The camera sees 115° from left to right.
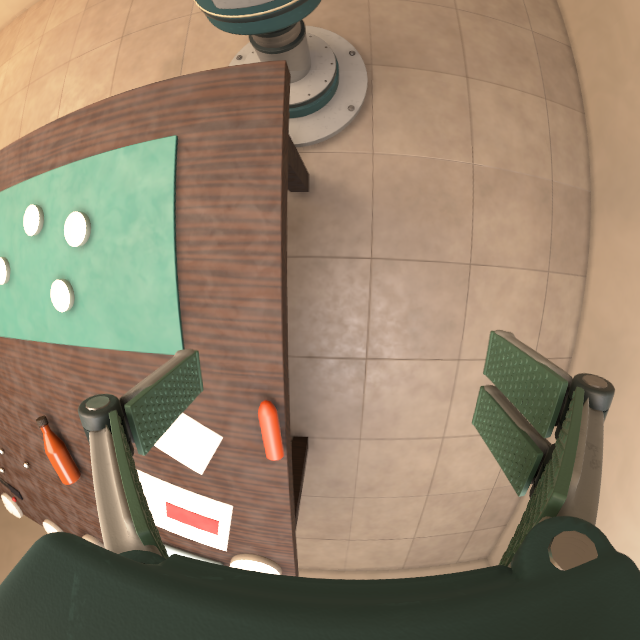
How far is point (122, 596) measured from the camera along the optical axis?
0.025m

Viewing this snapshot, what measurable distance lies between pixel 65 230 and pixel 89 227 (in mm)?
56

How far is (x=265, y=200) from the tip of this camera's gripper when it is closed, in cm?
31.7

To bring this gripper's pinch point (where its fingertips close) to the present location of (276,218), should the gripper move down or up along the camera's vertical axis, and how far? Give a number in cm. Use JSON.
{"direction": "up", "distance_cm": 17.0}

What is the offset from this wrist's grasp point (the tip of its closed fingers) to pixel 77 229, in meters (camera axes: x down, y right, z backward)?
(-0.183, -0.416, -0.235)

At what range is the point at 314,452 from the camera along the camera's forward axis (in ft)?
4.610

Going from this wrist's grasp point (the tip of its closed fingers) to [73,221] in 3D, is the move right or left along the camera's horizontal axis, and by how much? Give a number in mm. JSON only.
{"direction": "left", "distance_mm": 426}

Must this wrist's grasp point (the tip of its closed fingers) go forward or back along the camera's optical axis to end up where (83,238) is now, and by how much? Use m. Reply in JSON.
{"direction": "forward", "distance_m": 0.240}

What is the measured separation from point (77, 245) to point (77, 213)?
54 millimetres

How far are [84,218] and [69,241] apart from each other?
0.174 feet

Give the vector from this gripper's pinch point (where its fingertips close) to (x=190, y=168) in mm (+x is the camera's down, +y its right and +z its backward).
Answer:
(-252, -200, -227)

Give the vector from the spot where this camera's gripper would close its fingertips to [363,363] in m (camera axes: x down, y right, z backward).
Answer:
(0.144, 0.164, -1.100)

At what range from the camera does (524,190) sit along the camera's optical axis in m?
1.041

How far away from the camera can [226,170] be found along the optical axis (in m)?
0.398

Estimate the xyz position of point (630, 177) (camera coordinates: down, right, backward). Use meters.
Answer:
(-0.564, 1.229, -0.732)

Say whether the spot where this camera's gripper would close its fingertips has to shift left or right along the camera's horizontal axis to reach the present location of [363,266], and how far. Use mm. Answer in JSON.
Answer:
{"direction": "right", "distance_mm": 151}

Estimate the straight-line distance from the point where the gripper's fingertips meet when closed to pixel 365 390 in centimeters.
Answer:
117.5

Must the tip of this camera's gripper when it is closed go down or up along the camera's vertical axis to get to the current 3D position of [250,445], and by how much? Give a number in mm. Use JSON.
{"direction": "down", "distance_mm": 185}

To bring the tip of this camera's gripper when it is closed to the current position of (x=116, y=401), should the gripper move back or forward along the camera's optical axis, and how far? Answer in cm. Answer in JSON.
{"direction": "back", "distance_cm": 6.2}

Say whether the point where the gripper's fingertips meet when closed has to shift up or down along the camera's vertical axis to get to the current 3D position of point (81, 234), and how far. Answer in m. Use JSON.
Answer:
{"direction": "up", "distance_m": 0.174}
